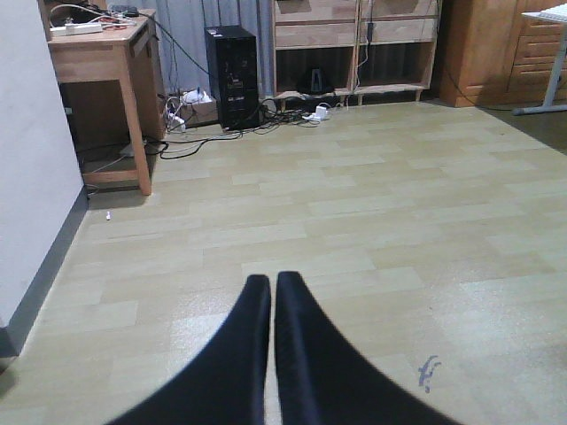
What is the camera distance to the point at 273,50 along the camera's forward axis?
3059 mm

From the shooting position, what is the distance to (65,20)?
2.018 metres

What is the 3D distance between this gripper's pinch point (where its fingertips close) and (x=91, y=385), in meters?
1.260

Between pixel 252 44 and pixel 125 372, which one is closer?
pixel 125 372

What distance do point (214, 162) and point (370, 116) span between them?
125.4 centimetres

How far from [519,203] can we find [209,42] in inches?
79.43

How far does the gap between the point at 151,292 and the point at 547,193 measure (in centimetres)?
178.5

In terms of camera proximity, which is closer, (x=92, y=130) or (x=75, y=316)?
(x=75, y=316)

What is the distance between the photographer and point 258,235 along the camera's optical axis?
70.39 inches

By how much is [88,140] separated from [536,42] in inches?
121.40

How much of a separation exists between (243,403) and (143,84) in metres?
2.755

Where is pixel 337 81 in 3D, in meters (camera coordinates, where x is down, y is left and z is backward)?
(-0.866, -0.488, -3.434)

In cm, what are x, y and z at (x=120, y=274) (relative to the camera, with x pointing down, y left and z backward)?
(29.6, 56.0, -158.7)

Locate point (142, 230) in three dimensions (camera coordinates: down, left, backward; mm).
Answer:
(159, 559, -1844)

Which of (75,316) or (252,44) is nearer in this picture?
(75,316)

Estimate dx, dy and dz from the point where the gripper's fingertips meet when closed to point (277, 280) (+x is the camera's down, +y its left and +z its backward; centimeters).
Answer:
(-0.8, 0.0, 1.1)

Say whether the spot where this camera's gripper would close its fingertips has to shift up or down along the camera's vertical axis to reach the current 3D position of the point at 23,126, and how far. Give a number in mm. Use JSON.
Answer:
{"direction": "up", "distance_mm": 248}

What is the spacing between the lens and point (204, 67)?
3286 millimetres

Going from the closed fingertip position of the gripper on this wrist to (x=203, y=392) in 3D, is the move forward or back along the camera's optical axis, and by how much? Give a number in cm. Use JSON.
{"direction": "back", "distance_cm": 5.5}

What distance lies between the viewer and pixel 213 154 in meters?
2.555

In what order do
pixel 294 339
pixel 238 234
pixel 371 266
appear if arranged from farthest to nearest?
pixel 238 234 > pixel 371 266 > pixel 294 339

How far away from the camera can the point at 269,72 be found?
336.3 cm

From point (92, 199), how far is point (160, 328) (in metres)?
0.994

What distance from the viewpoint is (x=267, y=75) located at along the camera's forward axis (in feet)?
11.225

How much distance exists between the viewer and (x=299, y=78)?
11.035 ft

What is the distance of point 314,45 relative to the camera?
3.023 m

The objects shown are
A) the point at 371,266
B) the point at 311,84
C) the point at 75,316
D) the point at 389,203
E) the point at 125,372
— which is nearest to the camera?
the point at 125,372
